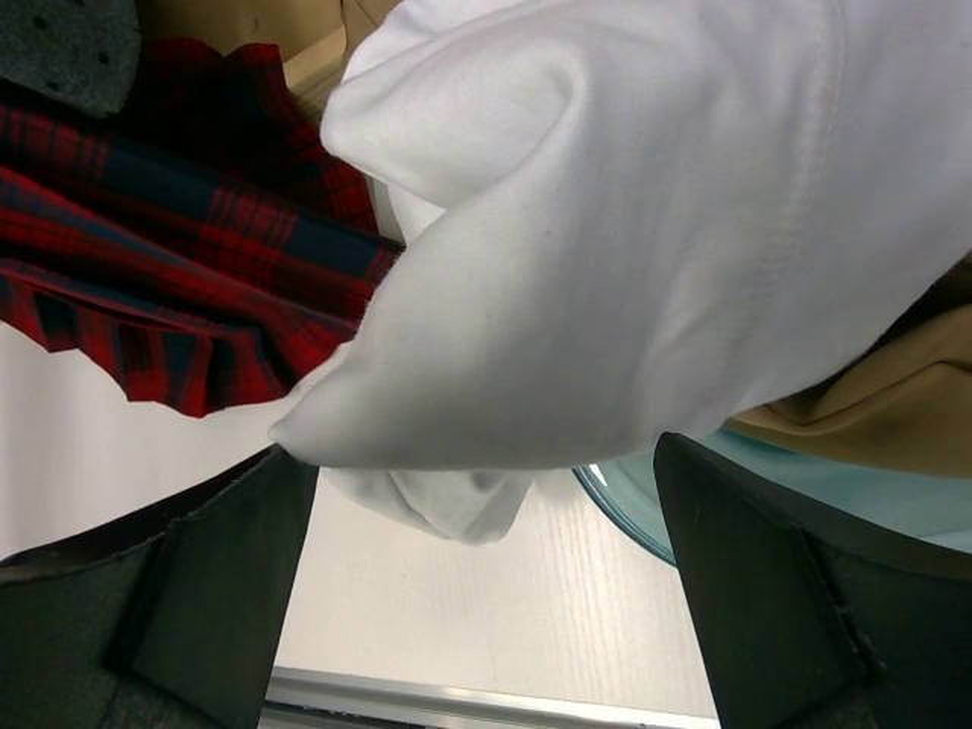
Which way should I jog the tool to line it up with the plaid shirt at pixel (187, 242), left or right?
left
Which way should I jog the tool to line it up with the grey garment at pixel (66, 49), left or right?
left
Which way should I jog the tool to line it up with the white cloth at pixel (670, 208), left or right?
right
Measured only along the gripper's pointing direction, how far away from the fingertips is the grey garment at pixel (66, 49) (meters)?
approx. 0.165 m
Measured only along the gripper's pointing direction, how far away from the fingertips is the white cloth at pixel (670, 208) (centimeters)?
approx. 2.8 cm
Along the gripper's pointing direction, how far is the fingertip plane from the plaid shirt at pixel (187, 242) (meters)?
approx. 0.150 m
